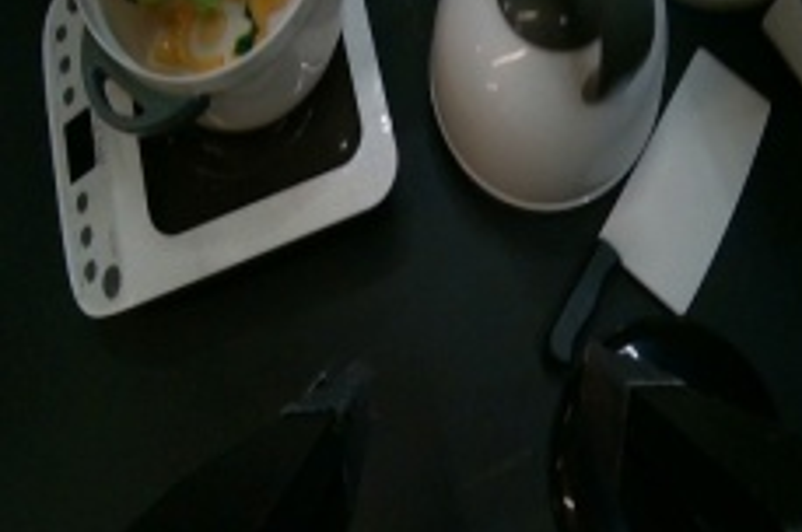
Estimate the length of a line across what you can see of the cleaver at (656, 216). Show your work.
Physical span ≈ 5.3 cm
Endpoints: (621, 199), (718, 247)
Apparent span = √((718 − 621)² + (247 − 199)²) = 108 px
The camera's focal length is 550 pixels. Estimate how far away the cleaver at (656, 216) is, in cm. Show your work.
Distance = focal length × physical span / apparent span = 550 × 5.3 / 108 = 27.0 cm
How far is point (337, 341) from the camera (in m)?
0.290
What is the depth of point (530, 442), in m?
0.276
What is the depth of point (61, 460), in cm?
28.6
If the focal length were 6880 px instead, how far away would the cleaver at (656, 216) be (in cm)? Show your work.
Distance = focal length × physical span / apparent span = 6880 × 5.3 / 108 = 337.6 cm
